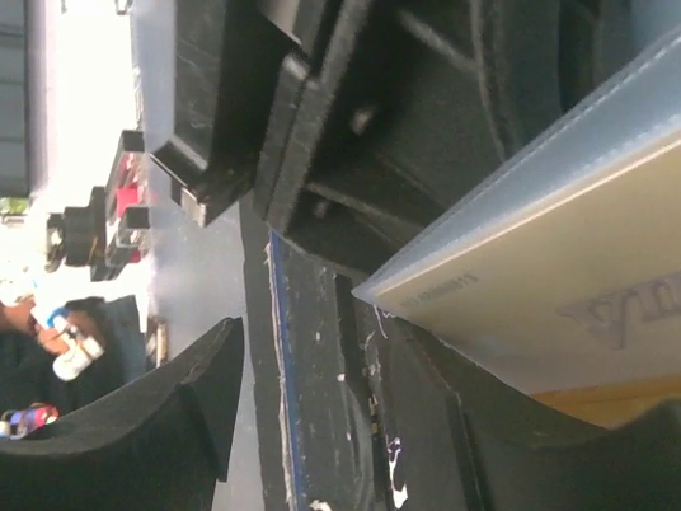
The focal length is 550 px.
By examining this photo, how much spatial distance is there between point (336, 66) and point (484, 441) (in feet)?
0.18

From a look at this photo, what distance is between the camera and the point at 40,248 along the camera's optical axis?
0.99m

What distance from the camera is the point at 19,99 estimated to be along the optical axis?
204.9 centimetres

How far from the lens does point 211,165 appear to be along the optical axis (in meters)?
0.11

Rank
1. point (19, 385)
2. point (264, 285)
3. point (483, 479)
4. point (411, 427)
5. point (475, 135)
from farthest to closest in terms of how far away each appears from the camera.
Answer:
point (19, 385) → point (264, 285) → point (411, 427) → point (475, 135) → point (483, 479)

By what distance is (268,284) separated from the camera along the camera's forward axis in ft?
1.09

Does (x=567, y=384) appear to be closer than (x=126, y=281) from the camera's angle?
Yes

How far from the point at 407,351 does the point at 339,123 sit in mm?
51

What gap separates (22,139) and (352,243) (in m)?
2.29

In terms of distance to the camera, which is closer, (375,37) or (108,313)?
(375,37)

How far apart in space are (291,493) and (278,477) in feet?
0.07

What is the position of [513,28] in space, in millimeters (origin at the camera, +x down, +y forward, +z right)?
(-28, 68, 21)

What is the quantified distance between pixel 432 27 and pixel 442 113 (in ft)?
0.06

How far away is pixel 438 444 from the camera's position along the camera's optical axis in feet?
0.29

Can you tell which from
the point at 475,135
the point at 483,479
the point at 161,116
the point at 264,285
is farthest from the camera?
the point at 161,116

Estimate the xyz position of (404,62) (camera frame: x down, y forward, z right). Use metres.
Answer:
(-0.031, 0.089, 0.010)

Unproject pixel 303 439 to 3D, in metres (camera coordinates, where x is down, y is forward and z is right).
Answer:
(0.101, 0.301, -0.021)

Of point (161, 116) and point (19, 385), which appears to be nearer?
point (161, 116)

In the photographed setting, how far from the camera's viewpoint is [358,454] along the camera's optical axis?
0.825 ft

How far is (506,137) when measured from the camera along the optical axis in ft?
0.27

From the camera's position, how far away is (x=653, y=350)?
101 mm

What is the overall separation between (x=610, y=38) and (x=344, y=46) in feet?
0.14

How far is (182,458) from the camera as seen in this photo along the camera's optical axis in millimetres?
85
